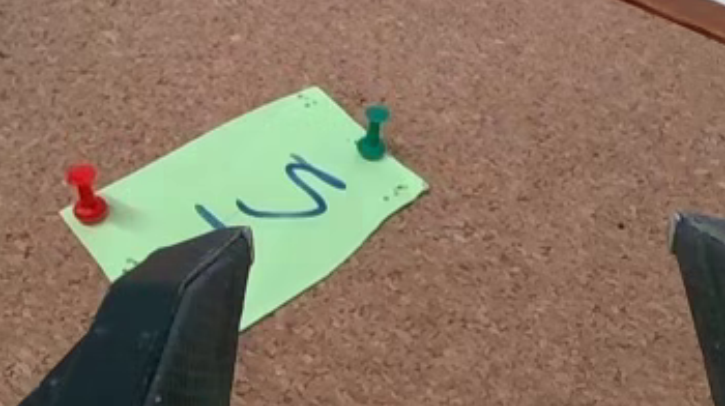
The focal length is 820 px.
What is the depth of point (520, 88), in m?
0.239
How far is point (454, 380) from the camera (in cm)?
17.2
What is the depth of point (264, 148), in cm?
21.2
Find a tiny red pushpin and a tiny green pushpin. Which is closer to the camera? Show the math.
Tiny red pushpin: pixel (83, 193), depth ~ 18.6 cm
Tiny green pushpin: pixel (373, 129), depth ~ 21.0 cm
Comparison: 18.6 < 21.0
Closer: tiny red pushpin
